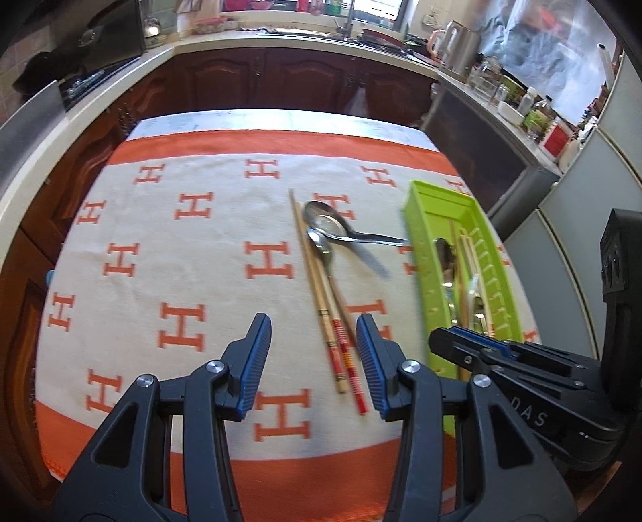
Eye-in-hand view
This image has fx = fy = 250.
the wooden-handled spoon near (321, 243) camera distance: 25.9 cm.
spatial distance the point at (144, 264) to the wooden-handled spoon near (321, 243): 19.5 cm.
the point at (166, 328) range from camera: 19.0 cm.
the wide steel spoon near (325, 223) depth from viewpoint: 28.4 cm.
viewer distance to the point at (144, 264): 21.9 cm.
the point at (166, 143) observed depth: 33.7 cm.
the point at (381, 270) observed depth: 26.4 cm.
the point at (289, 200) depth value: 29.9 cm.
